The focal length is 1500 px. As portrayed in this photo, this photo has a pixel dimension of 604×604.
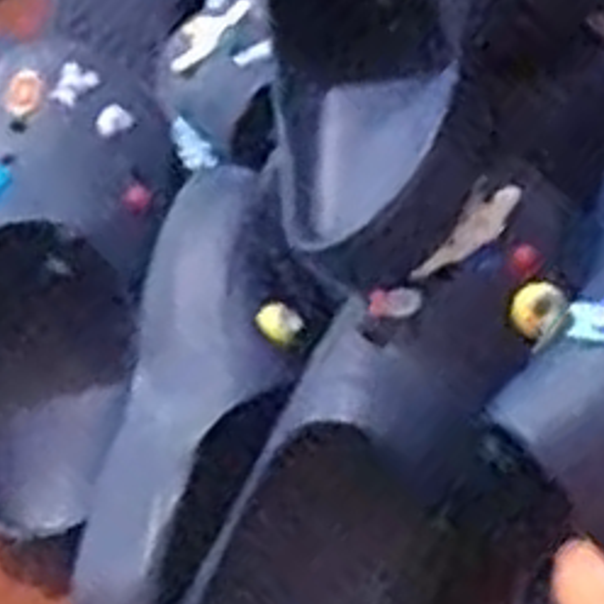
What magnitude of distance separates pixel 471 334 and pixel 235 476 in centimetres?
12.9

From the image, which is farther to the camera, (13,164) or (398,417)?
(13,164)

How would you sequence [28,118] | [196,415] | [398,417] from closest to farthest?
1. [398,417]
2. [196,415]
3. [28,118]

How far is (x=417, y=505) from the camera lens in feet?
2.249

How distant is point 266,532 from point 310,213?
0.149 m

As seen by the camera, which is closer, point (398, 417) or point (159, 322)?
point (398, 417)

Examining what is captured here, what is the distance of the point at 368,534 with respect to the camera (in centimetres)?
68.8

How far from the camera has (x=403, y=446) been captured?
2.230ft

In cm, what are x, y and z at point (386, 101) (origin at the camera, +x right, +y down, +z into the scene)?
(4.1, -9.7, 72.1)

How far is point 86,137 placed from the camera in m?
0.845

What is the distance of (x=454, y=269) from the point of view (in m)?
0.677

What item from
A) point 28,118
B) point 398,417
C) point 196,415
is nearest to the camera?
point 398,417

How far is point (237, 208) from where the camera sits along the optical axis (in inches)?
31.42

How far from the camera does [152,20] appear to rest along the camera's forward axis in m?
1.105

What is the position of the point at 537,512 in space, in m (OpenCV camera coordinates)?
(0.110, 0.099, 0.700)

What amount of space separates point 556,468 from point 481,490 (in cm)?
12.2

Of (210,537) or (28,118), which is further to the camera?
(28,118)

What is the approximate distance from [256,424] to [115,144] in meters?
0.220

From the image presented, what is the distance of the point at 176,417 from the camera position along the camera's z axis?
75.5cm

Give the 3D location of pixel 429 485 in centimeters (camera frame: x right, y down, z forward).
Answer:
(5.9, 8.4, 68.5)

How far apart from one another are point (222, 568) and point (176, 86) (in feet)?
1.325

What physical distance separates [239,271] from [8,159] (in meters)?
0.152

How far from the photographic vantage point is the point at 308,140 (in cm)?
72.2
